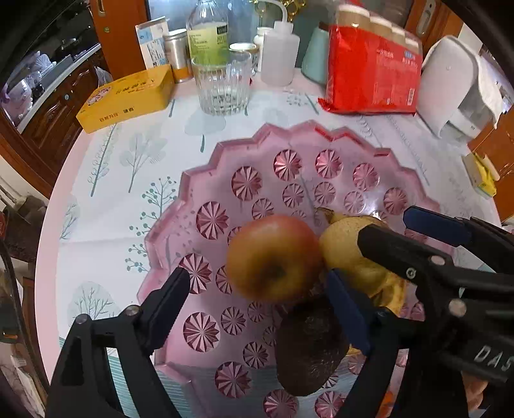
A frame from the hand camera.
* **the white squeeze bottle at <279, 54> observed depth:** 9.9 in
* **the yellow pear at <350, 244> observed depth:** 4.8 in
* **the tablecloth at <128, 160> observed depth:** 8.8 in
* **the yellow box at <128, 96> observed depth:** 8.8 in
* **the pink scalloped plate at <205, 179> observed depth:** 5.7 in
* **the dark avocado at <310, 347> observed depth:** 4.1 in
